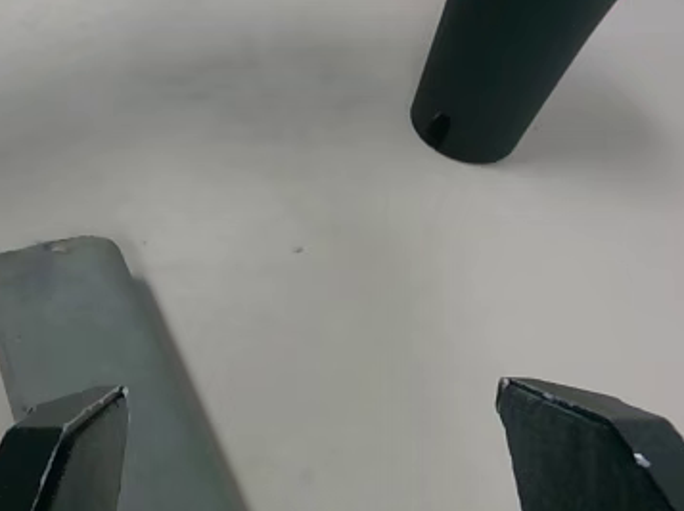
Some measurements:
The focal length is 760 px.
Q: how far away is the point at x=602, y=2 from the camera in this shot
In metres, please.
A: Somewhere near 0.360 metres.
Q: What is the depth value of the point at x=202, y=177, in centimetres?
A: The camera is 36.0 centimetres from the point at x=202, y=177.
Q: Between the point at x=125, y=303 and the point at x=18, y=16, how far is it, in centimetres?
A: They're about 22.0 centimetres apart.
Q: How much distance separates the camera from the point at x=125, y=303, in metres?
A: Depth: 0.277 metres.
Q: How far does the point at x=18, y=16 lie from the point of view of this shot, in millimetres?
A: 406 millimetres.
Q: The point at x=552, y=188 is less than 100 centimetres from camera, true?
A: yes
